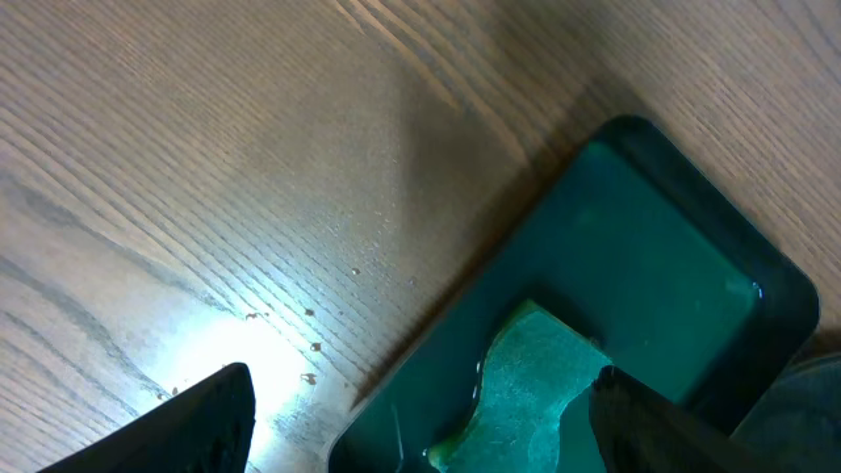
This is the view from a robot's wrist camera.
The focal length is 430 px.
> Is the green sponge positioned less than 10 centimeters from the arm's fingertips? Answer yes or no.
no
